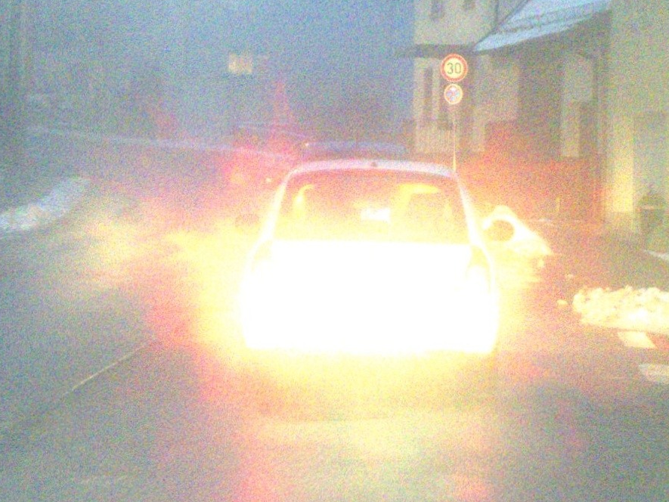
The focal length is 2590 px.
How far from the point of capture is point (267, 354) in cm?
1515

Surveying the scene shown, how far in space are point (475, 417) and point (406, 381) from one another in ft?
1.48

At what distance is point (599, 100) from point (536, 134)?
294 inches

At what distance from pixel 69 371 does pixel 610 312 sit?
7688 millimetres

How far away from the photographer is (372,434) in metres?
15.0

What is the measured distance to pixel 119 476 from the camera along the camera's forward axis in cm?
1195

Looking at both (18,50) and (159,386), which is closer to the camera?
(159,386)

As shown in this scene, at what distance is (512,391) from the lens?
49.7 feet

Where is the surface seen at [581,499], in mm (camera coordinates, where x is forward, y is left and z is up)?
(11334, -1082, -1079)

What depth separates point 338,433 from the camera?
49.4ft

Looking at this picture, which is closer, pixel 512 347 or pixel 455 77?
pixel 512 347

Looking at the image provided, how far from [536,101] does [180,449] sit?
43958 millimetres

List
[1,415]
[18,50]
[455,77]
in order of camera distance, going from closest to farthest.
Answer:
1. [1,415]
2. [455,77]
3. [18,50]

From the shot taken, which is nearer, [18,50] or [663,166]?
[663,166]

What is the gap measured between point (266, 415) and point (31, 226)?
2396 cm

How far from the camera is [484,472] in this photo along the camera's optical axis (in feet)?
40.3

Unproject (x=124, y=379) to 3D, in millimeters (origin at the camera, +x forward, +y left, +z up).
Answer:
(16412, 1330, -808)

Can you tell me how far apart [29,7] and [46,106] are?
254 cm

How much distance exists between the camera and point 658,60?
43.6 metres

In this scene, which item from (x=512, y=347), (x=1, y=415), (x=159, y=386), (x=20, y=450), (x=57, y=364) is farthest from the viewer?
(x=57, y=364)

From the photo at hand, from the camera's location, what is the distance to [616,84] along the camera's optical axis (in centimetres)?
4621

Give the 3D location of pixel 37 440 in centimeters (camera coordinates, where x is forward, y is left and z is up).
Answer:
(1298, 148, -94)

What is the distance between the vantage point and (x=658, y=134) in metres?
45.7
